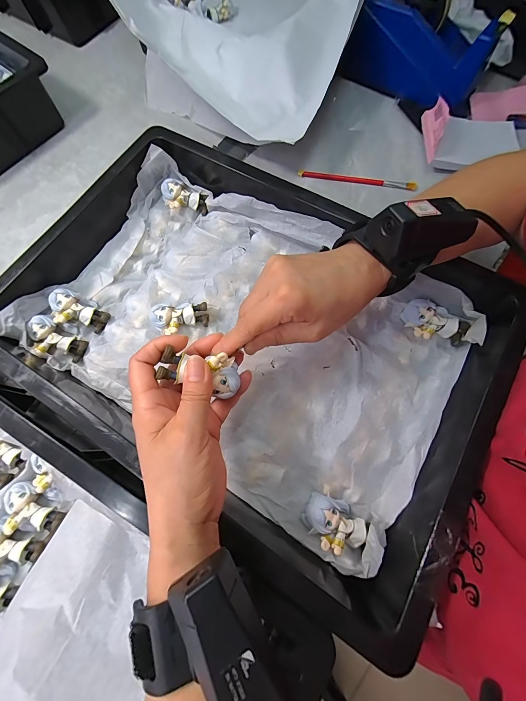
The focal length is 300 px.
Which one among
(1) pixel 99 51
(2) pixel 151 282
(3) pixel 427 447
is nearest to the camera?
(3) pixel 427 447

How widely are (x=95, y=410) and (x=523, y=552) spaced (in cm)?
35.3

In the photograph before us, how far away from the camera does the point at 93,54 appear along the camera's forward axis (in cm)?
49.4

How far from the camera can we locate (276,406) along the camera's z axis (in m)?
0.301

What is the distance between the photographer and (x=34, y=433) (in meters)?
0.239

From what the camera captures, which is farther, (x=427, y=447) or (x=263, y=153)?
(x=263, y=153)

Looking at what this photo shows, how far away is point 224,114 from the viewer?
35.5cm

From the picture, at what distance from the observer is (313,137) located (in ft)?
1.378

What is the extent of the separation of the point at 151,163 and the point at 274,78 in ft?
0.644

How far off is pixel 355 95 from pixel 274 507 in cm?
57.0

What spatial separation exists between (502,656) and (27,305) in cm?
45.2

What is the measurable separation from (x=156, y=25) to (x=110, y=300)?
1.267 ft

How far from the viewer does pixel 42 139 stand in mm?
433

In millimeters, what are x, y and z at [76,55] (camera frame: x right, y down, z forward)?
(-344, -545, 496)

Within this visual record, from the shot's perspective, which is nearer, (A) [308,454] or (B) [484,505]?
(B) [484,505]

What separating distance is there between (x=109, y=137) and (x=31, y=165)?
128 mm

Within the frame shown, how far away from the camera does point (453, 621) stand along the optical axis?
222 millimetres

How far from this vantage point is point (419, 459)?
0.899 feet

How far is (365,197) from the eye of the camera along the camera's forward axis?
408 mm

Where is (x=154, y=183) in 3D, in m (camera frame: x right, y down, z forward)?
(-0.137, -0.212, 0.357)

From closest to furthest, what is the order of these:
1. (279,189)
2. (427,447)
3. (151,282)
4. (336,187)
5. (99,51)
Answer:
(427,447)
(279,189)
(151,282)
(336,187)
(99,51)

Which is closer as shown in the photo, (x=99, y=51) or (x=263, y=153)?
(x=263, y=153)

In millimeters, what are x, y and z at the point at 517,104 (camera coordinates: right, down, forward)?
(380, -370, 434)
